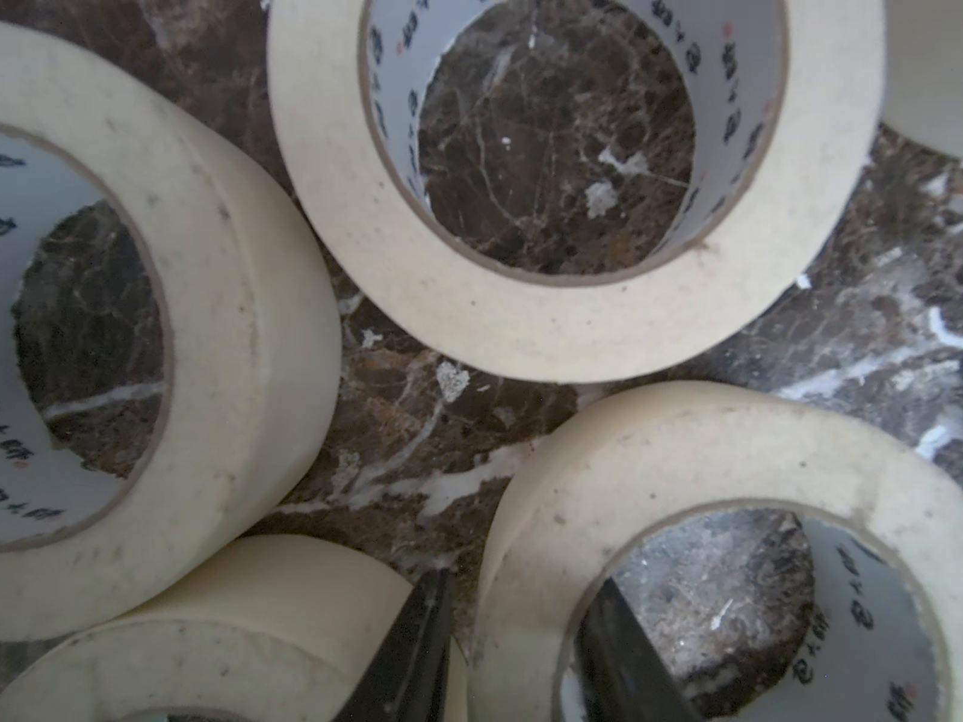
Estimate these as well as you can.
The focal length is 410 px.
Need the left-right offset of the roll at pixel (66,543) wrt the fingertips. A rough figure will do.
4 inches to the left, more or less.
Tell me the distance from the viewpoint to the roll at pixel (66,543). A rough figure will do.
Roughly 3 inches.
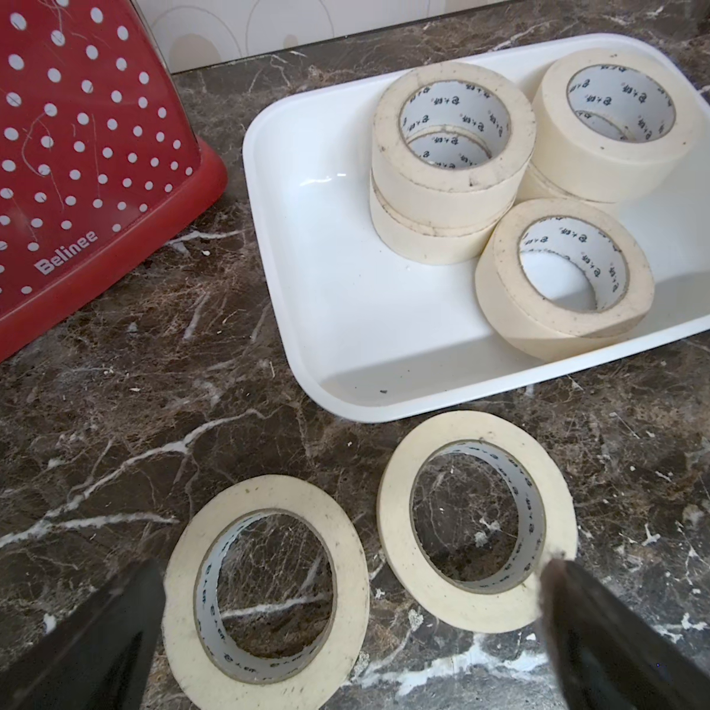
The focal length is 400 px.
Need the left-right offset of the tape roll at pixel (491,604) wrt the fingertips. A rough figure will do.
3 inches to the right, more or less.
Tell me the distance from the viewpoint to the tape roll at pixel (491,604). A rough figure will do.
Roughly 9 inches.
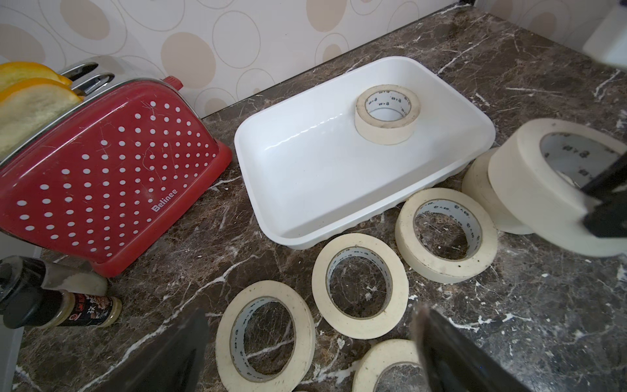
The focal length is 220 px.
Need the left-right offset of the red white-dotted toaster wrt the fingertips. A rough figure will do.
10 inches to the left, more or less.
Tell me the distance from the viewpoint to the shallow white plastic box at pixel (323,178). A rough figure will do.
Roughly 15 inches.
